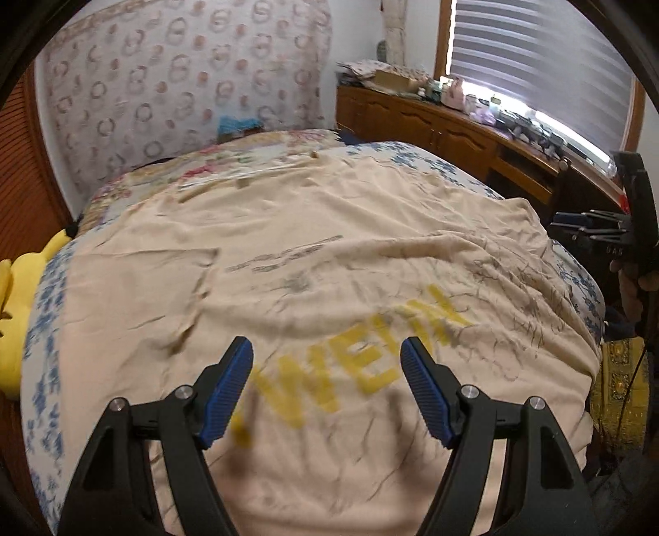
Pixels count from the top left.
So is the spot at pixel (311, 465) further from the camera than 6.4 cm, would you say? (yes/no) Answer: yes
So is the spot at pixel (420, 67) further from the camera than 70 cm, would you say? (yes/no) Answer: yes
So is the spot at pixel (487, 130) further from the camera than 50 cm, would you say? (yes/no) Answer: yes
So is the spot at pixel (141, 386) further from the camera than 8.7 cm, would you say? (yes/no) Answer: yes
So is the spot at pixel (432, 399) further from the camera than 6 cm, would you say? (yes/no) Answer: yes
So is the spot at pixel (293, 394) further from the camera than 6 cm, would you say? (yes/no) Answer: yes
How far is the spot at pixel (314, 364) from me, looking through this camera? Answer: 14.5 cm
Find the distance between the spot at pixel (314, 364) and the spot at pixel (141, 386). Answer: 11.7 cm
